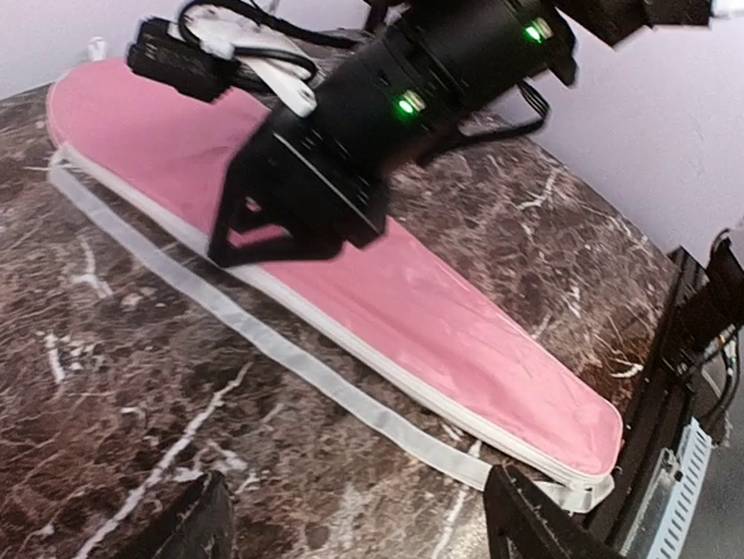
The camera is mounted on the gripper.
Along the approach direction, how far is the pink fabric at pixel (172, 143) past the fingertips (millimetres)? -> around 318 millimetres
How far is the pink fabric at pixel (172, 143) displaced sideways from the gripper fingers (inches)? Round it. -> left by 7 inches
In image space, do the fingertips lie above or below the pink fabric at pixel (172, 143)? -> below
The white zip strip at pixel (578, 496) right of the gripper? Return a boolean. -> true
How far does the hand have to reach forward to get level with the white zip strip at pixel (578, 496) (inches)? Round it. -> around 4 inches
